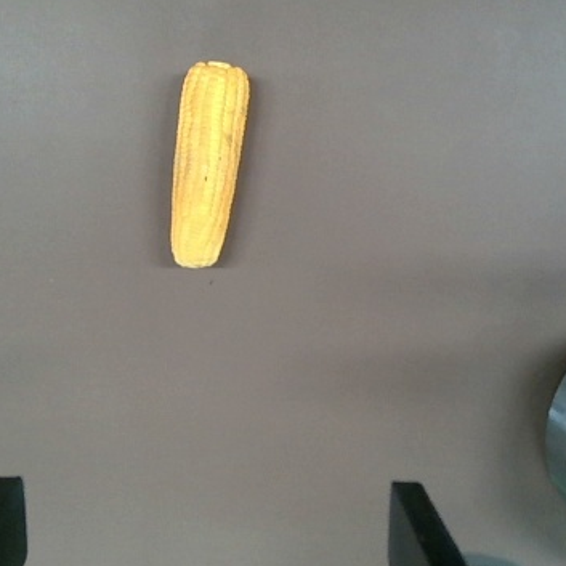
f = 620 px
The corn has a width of 5 cm.
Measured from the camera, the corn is 45 cm away.
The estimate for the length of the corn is 15 cm.
